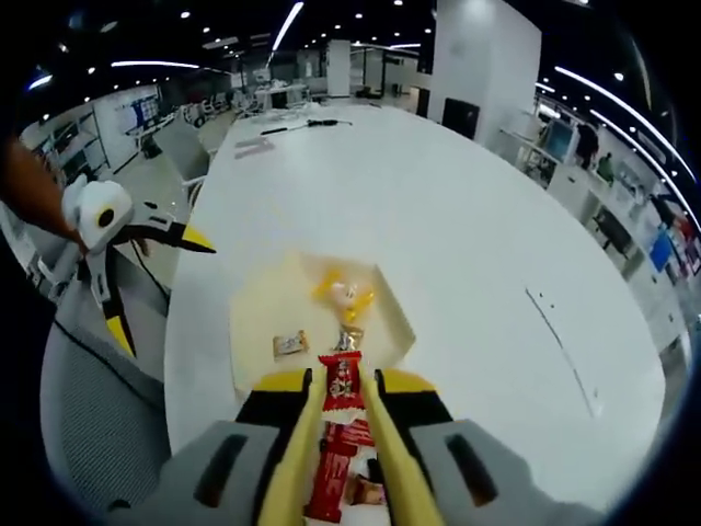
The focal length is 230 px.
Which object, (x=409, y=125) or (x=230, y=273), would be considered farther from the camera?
(x=409, y=125)

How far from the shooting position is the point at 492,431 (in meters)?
0.177

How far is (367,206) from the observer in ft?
1.475

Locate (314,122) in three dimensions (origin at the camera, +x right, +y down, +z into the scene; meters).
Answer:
(-0.142, -0.673, 0.901)

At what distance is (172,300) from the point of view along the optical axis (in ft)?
0.948

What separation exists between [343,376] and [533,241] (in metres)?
0.540

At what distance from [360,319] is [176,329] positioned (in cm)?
26.3

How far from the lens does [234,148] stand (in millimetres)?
744

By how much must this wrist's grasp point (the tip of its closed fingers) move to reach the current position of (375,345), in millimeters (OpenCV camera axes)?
(22, 34, 126)

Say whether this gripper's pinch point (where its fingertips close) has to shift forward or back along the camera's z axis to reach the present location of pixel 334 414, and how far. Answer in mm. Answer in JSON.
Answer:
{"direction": "forward", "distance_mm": 55}

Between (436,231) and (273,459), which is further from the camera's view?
(436,231)

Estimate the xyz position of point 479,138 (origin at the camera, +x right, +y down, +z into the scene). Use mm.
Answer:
(1538, -1496, 2019)

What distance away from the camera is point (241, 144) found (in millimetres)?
763

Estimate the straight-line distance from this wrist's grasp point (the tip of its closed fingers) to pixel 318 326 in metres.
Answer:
0.151

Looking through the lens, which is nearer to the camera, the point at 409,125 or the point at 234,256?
the point at 234,256

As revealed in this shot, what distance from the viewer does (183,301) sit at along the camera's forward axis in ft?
0.950

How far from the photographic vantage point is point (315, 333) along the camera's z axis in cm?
26.4

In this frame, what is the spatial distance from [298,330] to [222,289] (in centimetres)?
14.0

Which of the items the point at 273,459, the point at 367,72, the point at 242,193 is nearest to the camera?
the point at 273,459

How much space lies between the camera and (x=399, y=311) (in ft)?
0.841

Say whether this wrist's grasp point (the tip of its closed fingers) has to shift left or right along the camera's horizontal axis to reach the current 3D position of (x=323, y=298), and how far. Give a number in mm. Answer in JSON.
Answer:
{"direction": "left", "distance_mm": 40}

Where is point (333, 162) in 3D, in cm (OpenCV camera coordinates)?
(-3.5, -29.7, 59.9)

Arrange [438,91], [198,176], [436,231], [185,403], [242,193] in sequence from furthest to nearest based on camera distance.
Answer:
1. [438,91]
2. [198,176]
3. [242,193]
4. [436,231]
5. [185,403]

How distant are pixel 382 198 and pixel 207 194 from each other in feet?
1.453

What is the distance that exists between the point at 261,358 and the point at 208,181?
56.9cm

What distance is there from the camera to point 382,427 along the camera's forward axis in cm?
6.0

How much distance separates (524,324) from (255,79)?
22.258ft
